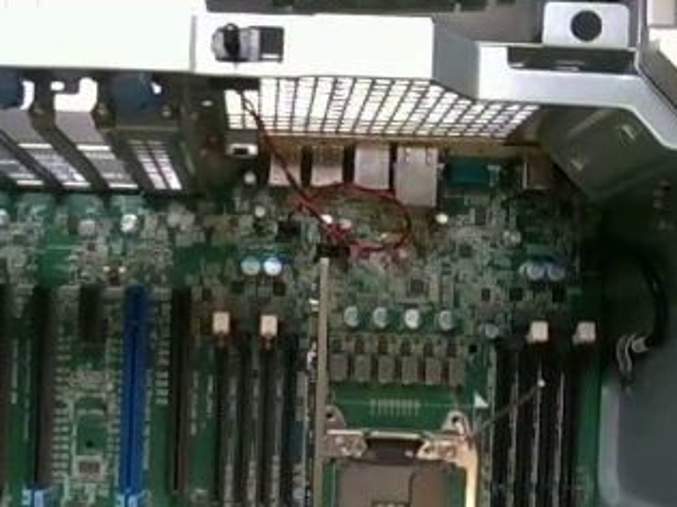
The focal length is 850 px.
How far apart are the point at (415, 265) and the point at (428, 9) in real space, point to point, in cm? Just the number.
11.1

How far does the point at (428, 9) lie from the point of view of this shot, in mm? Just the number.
391

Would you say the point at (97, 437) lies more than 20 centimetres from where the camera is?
Yes

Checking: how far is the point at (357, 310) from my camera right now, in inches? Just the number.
14.9

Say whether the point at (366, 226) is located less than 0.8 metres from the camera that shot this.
Yes

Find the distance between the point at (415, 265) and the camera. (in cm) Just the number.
38.7

